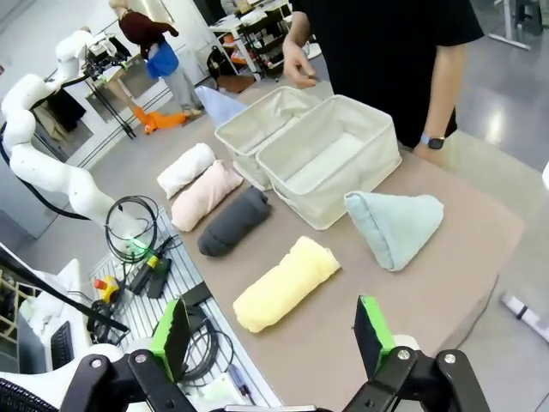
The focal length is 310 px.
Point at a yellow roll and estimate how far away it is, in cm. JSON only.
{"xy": [310, 263], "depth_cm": 59.1}
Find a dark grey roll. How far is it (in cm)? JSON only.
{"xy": [249, 210], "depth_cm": 75.7}
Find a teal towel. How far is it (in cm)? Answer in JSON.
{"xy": [397, 225], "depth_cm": 50.5}
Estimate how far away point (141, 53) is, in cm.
270.2
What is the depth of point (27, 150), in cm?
82.0
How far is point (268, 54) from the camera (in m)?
3.081
